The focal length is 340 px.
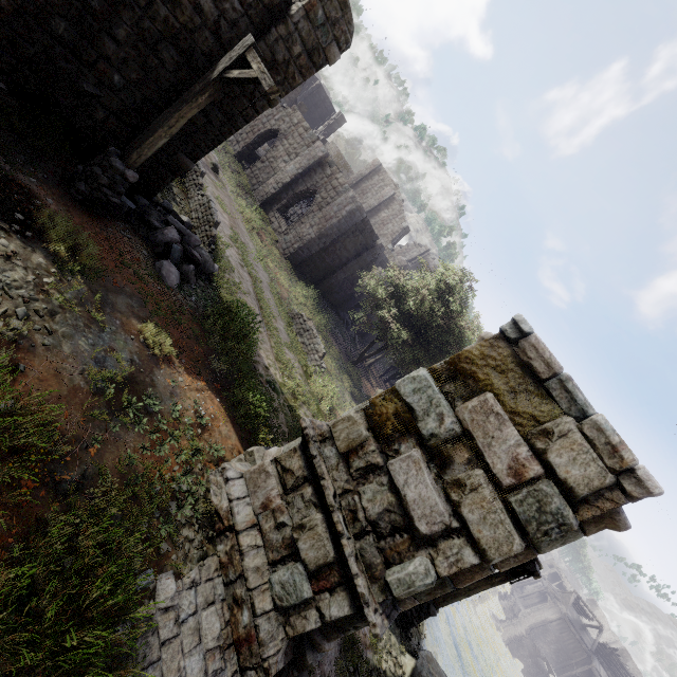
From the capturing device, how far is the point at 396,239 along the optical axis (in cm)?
4194

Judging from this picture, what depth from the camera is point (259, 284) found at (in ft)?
47.1

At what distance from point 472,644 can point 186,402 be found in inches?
1122

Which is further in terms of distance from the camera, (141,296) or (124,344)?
(141,296)

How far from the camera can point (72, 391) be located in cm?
470

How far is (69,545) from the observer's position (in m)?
3.87

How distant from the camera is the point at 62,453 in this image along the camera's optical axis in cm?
423

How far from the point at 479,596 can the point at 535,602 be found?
37.2 meters

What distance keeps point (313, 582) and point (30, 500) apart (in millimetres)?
3800

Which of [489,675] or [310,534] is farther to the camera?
[489,675]

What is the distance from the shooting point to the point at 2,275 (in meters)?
4.68

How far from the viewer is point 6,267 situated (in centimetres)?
481

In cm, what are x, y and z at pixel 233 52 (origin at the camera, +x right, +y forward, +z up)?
(-200, 642, 543)

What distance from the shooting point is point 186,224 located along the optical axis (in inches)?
422

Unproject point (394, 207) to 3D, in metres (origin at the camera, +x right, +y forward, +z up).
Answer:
(6.97, 42.50, 16.40)

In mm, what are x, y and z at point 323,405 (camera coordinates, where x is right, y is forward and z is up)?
(-598, 13203, -2620)

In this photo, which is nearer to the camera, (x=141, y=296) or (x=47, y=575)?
(x=47, y=575)

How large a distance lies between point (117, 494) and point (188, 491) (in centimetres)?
122

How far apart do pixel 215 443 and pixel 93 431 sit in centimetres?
243

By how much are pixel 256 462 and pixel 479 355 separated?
182 inches

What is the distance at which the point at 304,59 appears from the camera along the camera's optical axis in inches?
323

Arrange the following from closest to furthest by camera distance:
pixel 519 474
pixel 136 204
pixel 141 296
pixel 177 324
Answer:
pixel 519 474 < pixel 141 296 < pixel 177 324 < pixel 136 204

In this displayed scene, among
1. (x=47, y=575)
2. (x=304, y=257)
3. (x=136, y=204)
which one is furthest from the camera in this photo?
(x=304, y=257)
